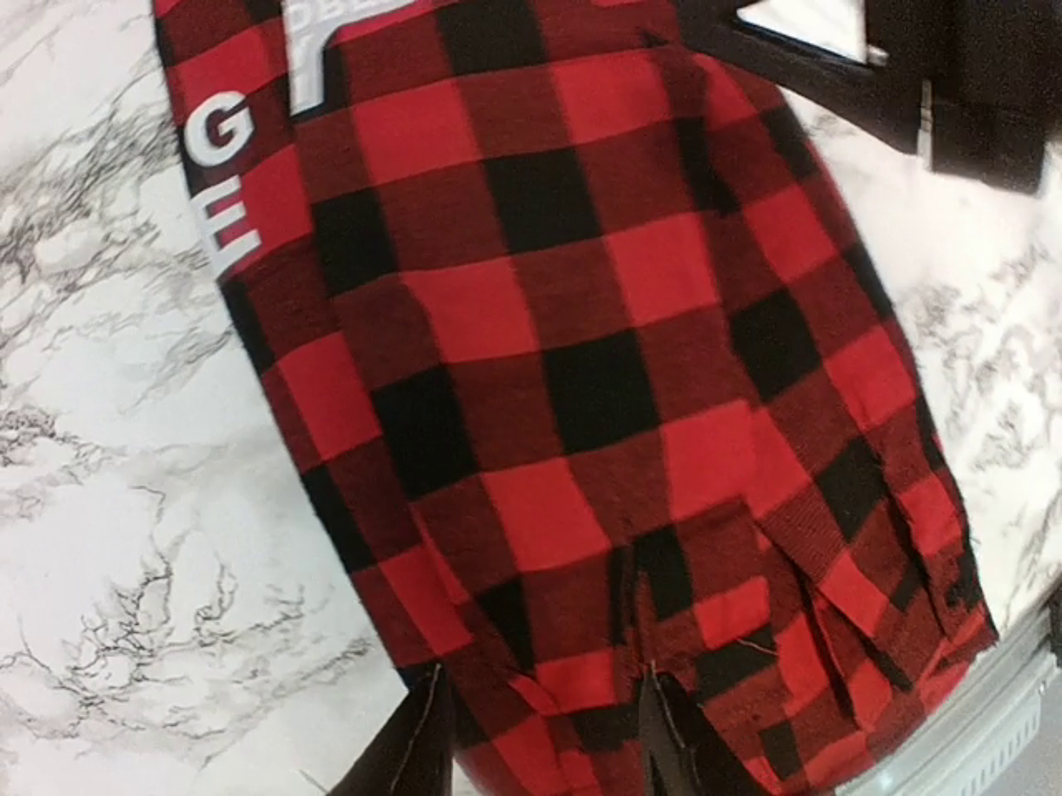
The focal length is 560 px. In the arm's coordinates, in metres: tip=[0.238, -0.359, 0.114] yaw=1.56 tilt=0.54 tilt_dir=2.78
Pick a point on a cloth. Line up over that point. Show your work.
Cloth: pixel (561, 310)
Spot straight below the gripper: (493, 589)
Gap right in the image ≈ 0.025 m
Gap up in the image ≈ 0.095 m
Image right, in the arm's axes = (cos(yaw), sin(yaw)) = (cos(1.56), sin(1.56)) = (0.011, 1.000)
Image up, in the arm's axes = (-sin(yaw), cos(yaw)) = (-1.000, 0.011)
Move = gap right · image right + gap up · image up = 0.025 · (0.011, 1.000) + 0.095 · (-1.000, 0.011) = (-0.095, 0.026) m
Goal = tip + move = (0.238, -0.359) + (-0.095, 0.026) = (0.143, -0.333) m
Length of the move = √((-0.095)² + 0.026²) = 0.098 m
Lined up before moving (within 0.02 m)? 0.098 ≥ 0.02, so no
